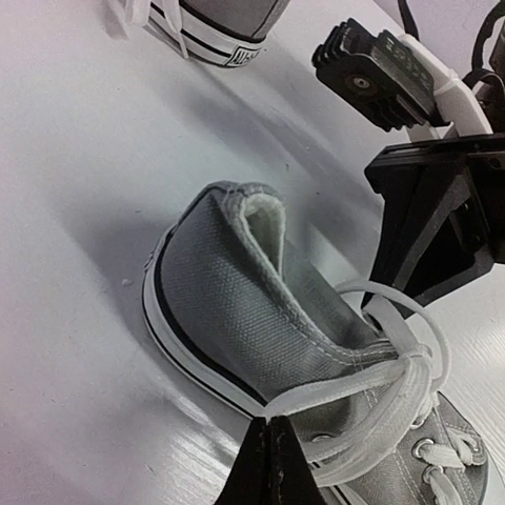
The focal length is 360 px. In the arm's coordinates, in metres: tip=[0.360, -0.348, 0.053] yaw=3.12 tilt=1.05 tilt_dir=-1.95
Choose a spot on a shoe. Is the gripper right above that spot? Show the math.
Shoe: at (242, 312)
Spot straight below the gripper: (212, 425)
Gap right in the image ≈ -0.015 m (measured parallel to the ground, though from here the point appears right of the landing spot)
Gap up in the image ≈ 0.031 m
Image right, in the arm's axes = (cos(yaw), sin(yaw)) = (cos(3.12), sin(3.12)) = (-1.000, 0.022)
Image up, in the arm's axes = (-sin(yaw), cos(yaw)) = (-0.022, -1.000)
Move = gap right * image right + gap up * image up = -0.015 * (-1.000, 0.022) + 0.031 * (-0.022, -1.000) = (0.014, -0.031) m
New position = tip + move = (0.360, -0.348) + (0.014, -0.031) = (0.374, -0.379) m
Distance to move = sqrt(0.014^2 + (-0.031)^2) = 0.034 m
Lined up (within 0.02 m)? 0.034 >= 0.02, so no
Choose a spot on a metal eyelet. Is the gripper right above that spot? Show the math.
Metal eyelet: at (422, 442)
Spot straight below the gripper: (212, 425)
Gap right in the image ≈ 0.072 m
Gap up in the image ≈ -0.010 m
Image right, in the arm's axes = (cos(yaw), sin(yaw)) = (cos(3.12), sin(3.12)) = (-1.000, 0.022)
Image up, in the arm's axes = (-sin(yaw), cos(yaw)) = (-0.022, -1.000)
Move = gap right * image right + gap up * image up = 0.072 * (-1.000, 0.022) + (-0.010) * (-0.022, -1.000) = (-0.072, 0.012) m
New position = tip + move = (0.360, -0.348) + (-0.072, 0.012) = (0.288, -0.336) m
Distance to move = sqrt((-0.072)^2 + 0.012^2) = 0.073 m
Lined up (within 0.02 m)? 0.073 >= 0.02, so no
